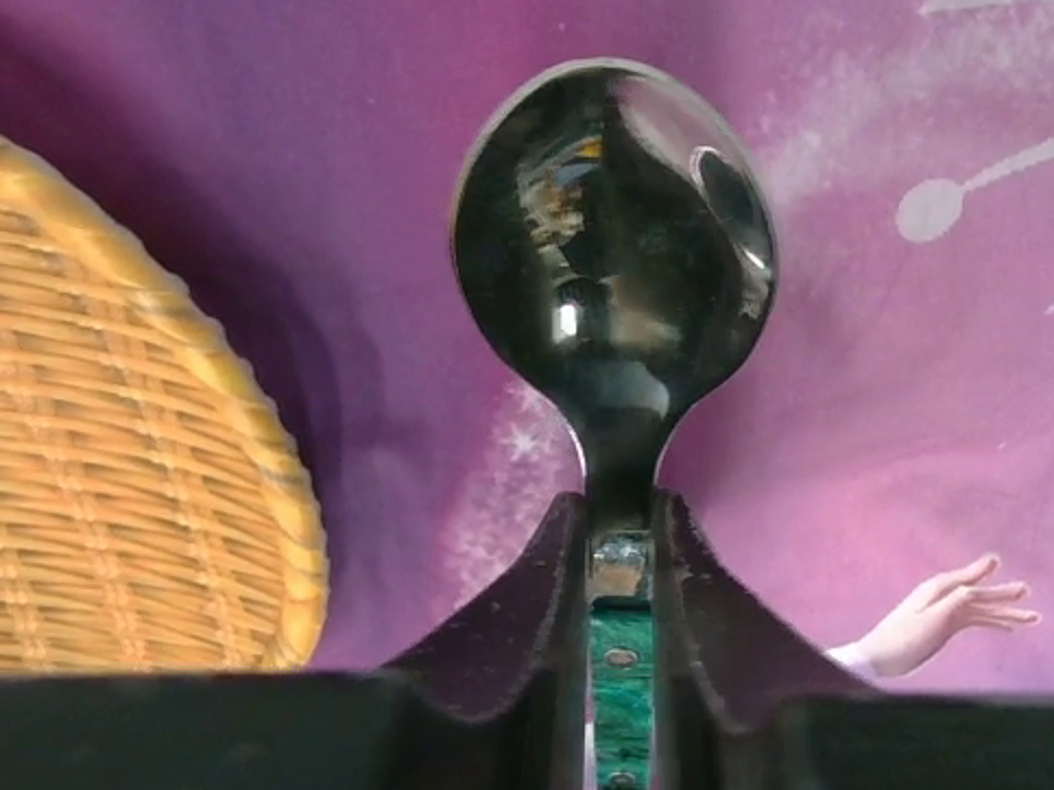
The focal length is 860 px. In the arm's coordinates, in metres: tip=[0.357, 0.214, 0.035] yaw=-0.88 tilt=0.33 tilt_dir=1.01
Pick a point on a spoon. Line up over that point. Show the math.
Spoon: pixel (614, 245)
Spot straight below the gripper: (624, 505)
Gap right in the picture ~ -0.001 m
Gap up in the picture ~ 0.052 m
Picture right, in the arm's axes = (cos(yaw), sin(yaw)) = (cos(-0.88), sin(-0.88)) = (0.637, -0.771)
Picture up, in the arm's axes = (-sin(yaw), cos(yaw)) = (0.771, 0.637)
Move = gap right * picture right + gap up * picture up = -0.001 * (0.637, -0.771) + 0.052 * (0.771, 0.637) = (0.039, 0.034) m
Goal = tip + move = (0.357, 0.214) + (0.039, 0.034) = (0.396, 0.248) m
Distance to move = sqrt(0.039**2 + 0.034**2) = 0.052 m
Lined up before moving (within 0.02 m)? 0.052 >= 0.02, so no
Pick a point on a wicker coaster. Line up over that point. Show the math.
Wicker coaster: pixel (134, 522)
Spot straight below the gripper: (624, 505)
Gap right in the picture ~ -0.104 m
Gap up in the picture ~ -0.022 m
Picture right, in the arm's axes = (cos(yaw), sin(yaw)) = (cos(-0.88), sin(-0.88)) = (0.637, -0.771)
Picture up, in the arm's axes = (-sin(yaw), cos(yaw)) = (0.771, 0.637)
Move = gap right * picture right + gap up * picture up = -0.104 * (0.637, -0.771) + (-0.022) * (0.771, 0.637) = (-0.083, 0.066) m
Goal = tip + move = (0.357, 0.214) + (-0.083, 0.066) = (0.274, 0.280) m
Distance to move = sqrt((-0.083)**2 + 0.066**2) = 0.106 m
Lined up before moving (within 0.02 m)? 0.106 >= 0.02, so no
